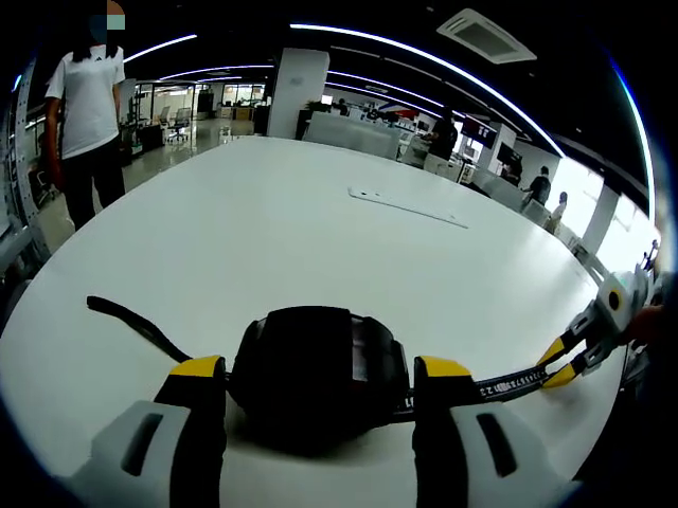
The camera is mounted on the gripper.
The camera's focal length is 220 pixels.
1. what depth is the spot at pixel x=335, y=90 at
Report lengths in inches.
About 190.0 inches.
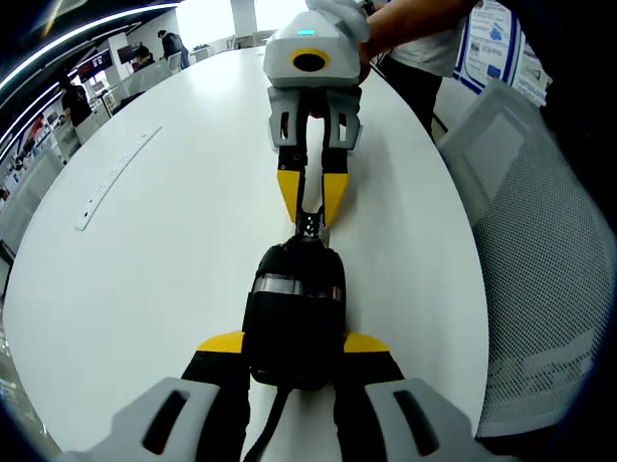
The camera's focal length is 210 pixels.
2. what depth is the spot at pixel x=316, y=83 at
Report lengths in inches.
About 6.1 inches.
